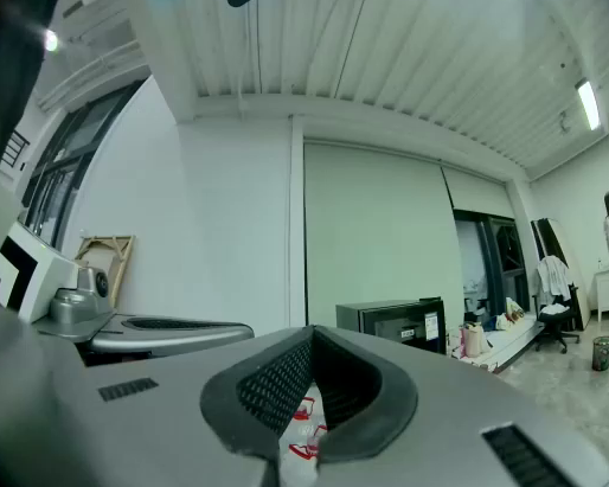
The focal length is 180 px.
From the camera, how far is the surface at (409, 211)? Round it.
Approximately 1.7 meters
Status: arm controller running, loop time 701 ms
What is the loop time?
701 ms
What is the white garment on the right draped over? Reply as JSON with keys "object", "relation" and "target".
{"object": "white garment", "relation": "on", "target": "office chair"}
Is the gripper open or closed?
It looks closed, with the tips touching.
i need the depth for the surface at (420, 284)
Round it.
Approximately 1.5 meters
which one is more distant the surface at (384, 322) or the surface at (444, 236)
The surface at (444, 236)
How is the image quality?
The image is wide-angle and distorted, with a greenish tint and some soft, hazy areas.
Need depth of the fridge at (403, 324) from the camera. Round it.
Approximately 0.6 meters
